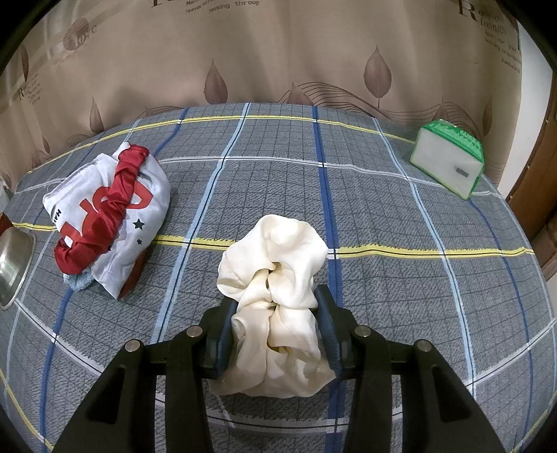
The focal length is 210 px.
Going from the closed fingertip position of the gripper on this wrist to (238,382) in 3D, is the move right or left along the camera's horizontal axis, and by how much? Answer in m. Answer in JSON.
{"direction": "left", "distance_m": 0.018}

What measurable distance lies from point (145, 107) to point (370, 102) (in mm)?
409

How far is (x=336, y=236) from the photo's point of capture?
154mm

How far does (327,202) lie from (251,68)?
0.843 feet

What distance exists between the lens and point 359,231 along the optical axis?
6.20 inches

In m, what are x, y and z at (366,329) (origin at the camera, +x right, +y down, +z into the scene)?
(0.036, 0.037, 0.076)

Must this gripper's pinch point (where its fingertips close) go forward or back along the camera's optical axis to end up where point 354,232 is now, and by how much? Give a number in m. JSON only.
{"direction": "forward", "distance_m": 0.028}

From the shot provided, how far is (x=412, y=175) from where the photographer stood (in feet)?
0.721

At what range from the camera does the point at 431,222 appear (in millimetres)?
168

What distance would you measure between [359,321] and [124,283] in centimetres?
14.9

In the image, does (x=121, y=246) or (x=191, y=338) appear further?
(x=121, y=246)

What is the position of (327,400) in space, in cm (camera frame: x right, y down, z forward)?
(2.6, 8.4, 8.4)

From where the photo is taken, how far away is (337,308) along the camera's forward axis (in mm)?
91

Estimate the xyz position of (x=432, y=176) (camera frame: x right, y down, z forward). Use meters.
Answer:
(0.203, -0.078, 0.218)

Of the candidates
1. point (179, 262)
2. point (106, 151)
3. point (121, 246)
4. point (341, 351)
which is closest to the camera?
point (341, 351)

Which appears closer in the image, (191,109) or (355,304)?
(355,304)

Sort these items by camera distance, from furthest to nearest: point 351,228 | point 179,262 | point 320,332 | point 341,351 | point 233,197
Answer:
point 233,197
point 351,228
point 179,262
point 320,332
point 341,351

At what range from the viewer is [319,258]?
10.6cm

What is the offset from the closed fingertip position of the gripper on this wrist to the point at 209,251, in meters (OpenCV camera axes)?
(-0.049, -0.026, 0.016)

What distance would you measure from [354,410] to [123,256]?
144 millimetres

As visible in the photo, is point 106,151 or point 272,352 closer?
point 272,352

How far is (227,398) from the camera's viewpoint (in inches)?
3.33

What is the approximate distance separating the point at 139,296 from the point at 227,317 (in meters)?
0.080

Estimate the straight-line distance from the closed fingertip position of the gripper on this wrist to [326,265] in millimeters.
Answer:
37

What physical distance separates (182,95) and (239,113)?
12.4 cm

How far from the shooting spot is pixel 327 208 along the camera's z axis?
0.565 ft

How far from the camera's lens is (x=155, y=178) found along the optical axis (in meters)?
0.156
